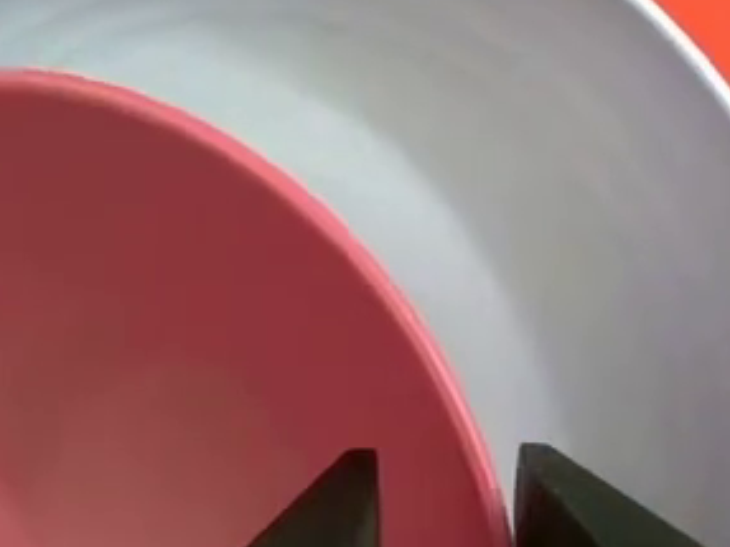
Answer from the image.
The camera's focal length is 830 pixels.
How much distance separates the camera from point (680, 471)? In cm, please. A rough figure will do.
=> Close to 15 centimeters.
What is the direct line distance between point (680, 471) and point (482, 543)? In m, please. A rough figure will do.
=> It's about 0.07 meters.
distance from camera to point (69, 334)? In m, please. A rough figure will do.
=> 0.14 meters, roughly.
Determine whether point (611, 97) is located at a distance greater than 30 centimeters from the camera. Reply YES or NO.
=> NO.
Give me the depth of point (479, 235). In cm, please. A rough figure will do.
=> Roughly 17 centimeters from the viewpoint.
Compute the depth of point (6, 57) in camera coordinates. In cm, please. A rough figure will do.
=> I'd say 19 centimeters.
